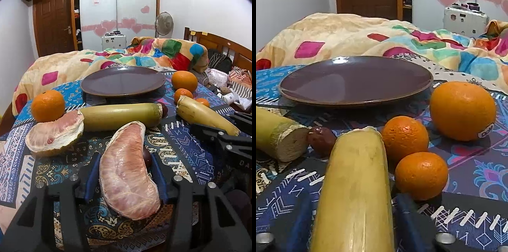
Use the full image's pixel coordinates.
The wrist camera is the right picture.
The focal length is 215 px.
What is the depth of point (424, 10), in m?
1.62
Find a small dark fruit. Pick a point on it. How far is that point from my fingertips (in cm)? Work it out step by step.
Where the fingertips would meet: pixel (354, 204), depth ≈ 12.9 cm
Small dark fruit: pixel (322, 138), depth ≈ 15.8 cm
Forward = object depth − fingertip depth = 15.8 − 12.9 = 2.9 cm
Right of the fingertips ≈ -2.3 cm
Down from the fingertips ≈ -4.2 cm
Distance = √(forward² + right² + down²) = √(2.9² + (-2.3)² + (-4.2)²) = 5.6 cm
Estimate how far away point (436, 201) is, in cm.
12.6
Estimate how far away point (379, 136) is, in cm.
14.3
